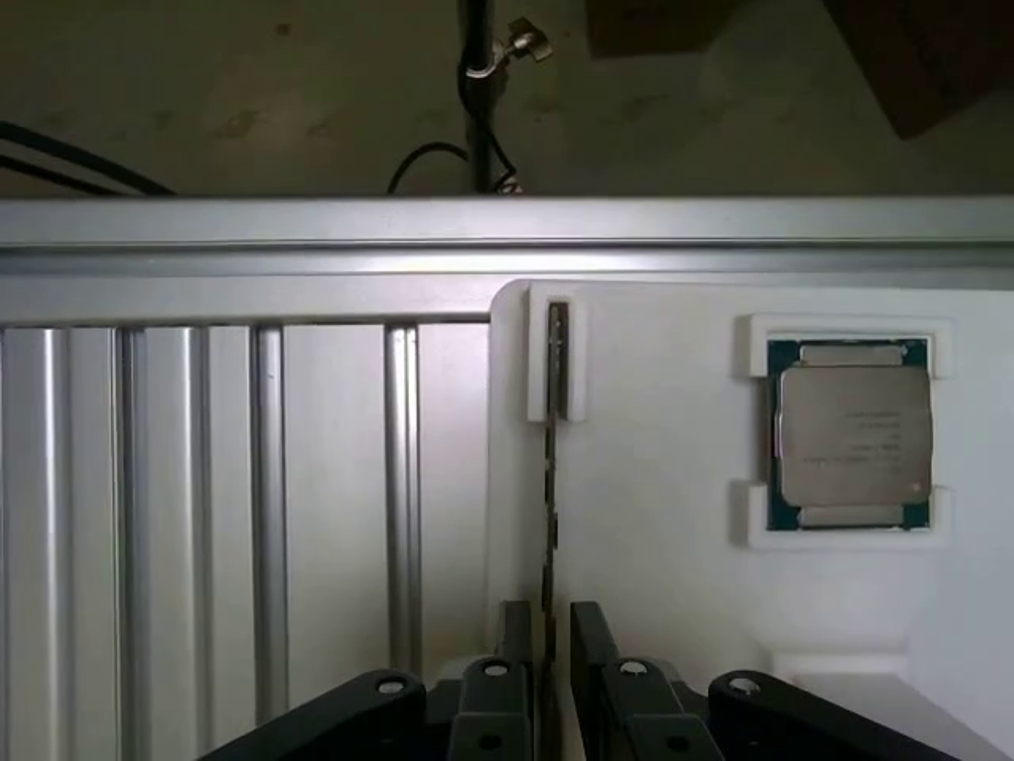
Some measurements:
How wide does the hand have to open to take the square silver-lidded processor chip?
1. 6.5 centimeters
2. 4.3 centimeters
3. 2.8 centimeters
4. 1.9 centimeters
-> 2. 4.3 centimeters
Depth of the square silver-lidded processor chip from the viewer?
1. 16.7 centimeters
2. 43.2 centimeters
3. 26.9 centimeters
4. 10.4 centimeters
-> 1. 16.7 centimeters
